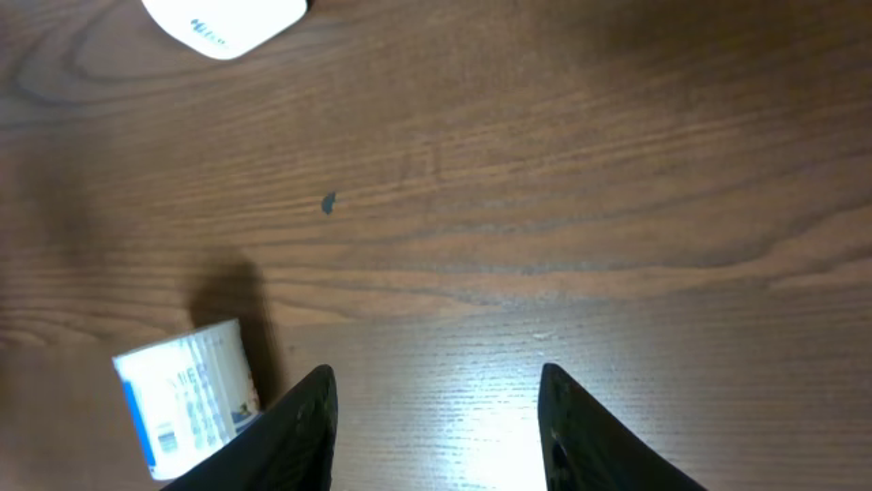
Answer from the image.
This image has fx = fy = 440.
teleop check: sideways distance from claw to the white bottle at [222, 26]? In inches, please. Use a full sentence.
The left/right gap between the gripper fingers and the white bottle at [222, 26] measures 5.5 in to the left.
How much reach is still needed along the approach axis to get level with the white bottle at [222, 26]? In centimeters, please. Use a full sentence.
The gripper's remaining advance to be level with the white bottle at [222, 26] is 25.0 cm.
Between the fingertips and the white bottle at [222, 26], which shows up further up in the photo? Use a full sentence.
The white bottle at [222, 26] is further up in the photo.
